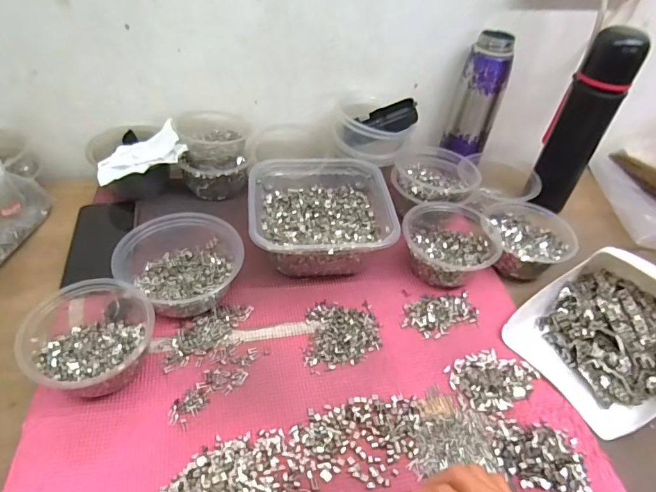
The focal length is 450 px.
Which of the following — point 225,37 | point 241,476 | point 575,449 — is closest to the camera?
point 241,476

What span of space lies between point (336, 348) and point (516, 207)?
331 mm

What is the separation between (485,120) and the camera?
0.677 metres

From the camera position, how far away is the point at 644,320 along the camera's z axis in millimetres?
480

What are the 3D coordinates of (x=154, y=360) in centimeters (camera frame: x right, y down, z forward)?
(-17.7, 11.7, 45.2)

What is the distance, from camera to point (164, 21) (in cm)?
57.3

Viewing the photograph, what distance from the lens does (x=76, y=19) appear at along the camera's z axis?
0.549 meters

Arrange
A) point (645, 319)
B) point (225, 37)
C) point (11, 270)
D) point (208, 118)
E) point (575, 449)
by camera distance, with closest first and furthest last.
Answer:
point (575, 449) < point (645, 319) < point (11, 270) < point (225, 37) < point (208, 118)

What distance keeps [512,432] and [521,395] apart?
0.045 meters

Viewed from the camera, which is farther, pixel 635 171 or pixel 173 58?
pixel 635 171

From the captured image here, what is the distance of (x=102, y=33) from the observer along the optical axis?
56.6 cm

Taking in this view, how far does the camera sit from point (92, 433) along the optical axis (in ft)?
1.303

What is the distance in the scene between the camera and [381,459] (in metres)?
0.398

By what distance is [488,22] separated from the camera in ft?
2.099

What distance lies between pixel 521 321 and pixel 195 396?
366 millimetres

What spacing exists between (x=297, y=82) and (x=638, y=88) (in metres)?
0.579

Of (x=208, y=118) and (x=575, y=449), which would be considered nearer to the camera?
(x=575, y=449)

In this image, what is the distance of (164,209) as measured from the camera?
2.030 ft

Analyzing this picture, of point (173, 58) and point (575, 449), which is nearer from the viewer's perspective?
point (575, 449)

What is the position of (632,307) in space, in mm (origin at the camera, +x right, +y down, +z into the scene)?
(328, 67, 489)

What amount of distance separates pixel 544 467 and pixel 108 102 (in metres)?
0.675

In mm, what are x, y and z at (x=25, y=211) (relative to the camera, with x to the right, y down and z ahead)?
(-397, -46, 578)

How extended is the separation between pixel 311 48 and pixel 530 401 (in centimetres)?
51.8
